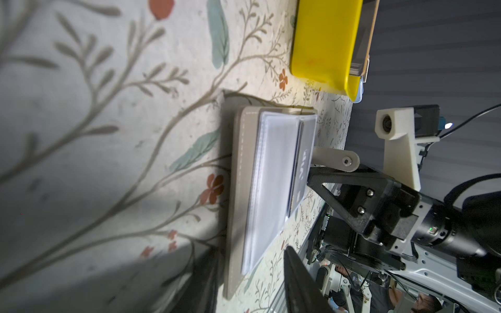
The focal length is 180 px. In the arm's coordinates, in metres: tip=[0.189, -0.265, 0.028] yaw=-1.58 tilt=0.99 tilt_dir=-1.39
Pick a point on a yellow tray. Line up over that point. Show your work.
Yellow tray: pixel (327, 18)
Going straight down, the gripper lands at: (238, 252)
Error right in the image ≈ 0.070 m
Error up in the image ≈ 0.120 m
Image right, in the arm's axes = (cos(yaw), sin(yaw)) = (cos(-1.58), sin(-1.58)) = (-0.009, -1.000)
Image up, in the arm's axes = (-sin(yaw), cos(yaw)) = (1.000, -0.009)
Move = error right × image right + error up × image up = 0.070 × (-0.009, -1.000) + 0.120 × (1.000, -0.009) = (0.119, -0.071) m
Target = tip + move = (0.189, -0.265) + (0.119, -0.071) = (0.308, -0.336) m
Distance to move = √(0.119² + (-0.071)²) = 0.139 m
Lined up already (within 0.02 m)? 0.139 ≥ 0.02, so no
